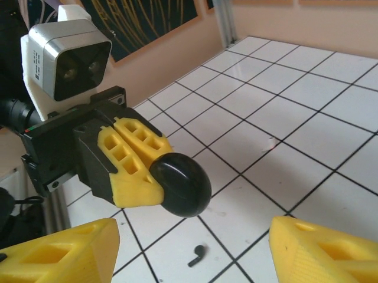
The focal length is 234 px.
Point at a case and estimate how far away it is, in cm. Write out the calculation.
Pixel: (180, 184)
Edges: (171, 152), (193, 216)
Size in the image = √((193 - 171)² + (216 - 152)²) = 68 px
Physical size ≈ 4.6 cm
Depth = focal length · physical size / size in the image = 234 · 4.6 / 68 = 15.8 cm
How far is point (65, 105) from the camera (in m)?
0.18
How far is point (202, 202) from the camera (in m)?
0.15
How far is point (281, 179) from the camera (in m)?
0.37
